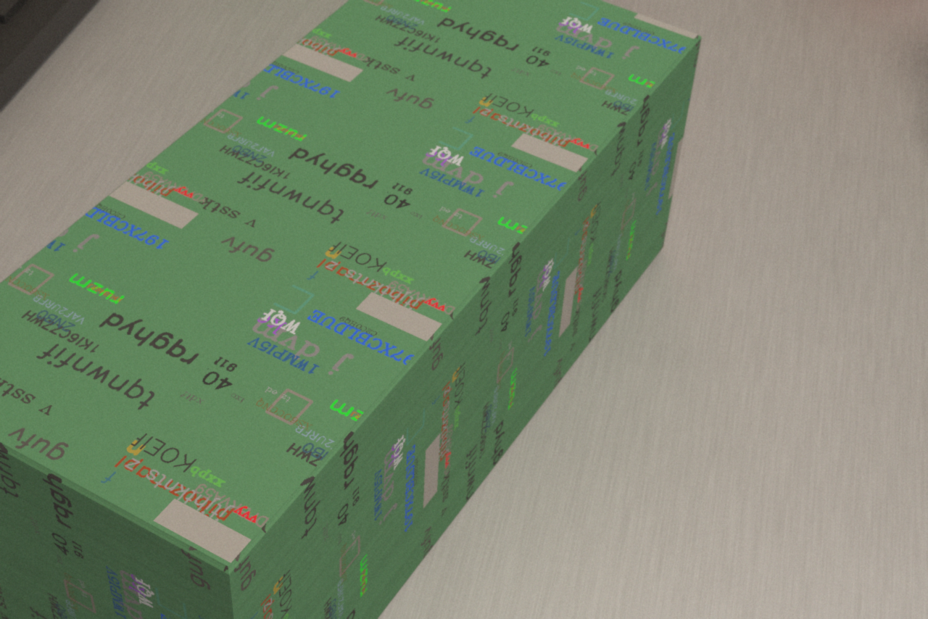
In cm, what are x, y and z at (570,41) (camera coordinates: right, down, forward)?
(2.5, -6.3, 35.8)

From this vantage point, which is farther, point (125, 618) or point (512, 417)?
point (512, 417)

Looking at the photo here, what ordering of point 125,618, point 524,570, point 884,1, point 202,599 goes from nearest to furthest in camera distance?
point 202,599, point 125,618, point 524,570, point 884,1

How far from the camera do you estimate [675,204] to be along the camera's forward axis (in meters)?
0.425

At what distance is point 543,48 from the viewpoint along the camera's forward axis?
35.5 cm

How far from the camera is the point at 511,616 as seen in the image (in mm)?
323

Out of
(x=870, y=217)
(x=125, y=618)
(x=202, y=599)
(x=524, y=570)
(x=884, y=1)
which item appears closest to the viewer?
(x=202, y=599)

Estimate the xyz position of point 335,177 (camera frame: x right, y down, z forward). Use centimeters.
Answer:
(-2.7, -2.7, 31.8)

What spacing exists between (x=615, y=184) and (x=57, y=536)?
149 millimetres

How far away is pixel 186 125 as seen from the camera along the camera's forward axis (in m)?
0.440

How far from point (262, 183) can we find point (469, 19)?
7.7cm

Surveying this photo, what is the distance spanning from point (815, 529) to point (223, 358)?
0.146 meters

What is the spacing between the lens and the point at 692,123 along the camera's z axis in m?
0.452

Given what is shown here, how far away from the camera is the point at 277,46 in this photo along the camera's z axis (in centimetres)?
47.0

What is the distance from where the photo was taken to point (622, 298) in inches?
15.50

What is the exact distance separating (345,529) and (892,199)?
8.56 inches

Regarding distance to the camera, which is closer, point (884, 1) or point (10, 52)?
point (10, 52)

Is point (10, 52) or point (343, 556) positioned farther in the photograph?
point (10, 52)

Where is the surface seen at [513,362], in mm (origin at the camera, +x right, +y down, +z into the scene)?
(11, 12, 334)

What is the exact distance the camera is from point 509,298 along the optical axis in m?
0.314

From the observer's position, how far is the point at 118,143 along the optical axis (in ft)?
1.420

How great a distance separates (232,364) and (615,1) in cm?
26.3

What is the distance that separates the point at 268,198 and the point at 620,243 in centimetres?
9.8
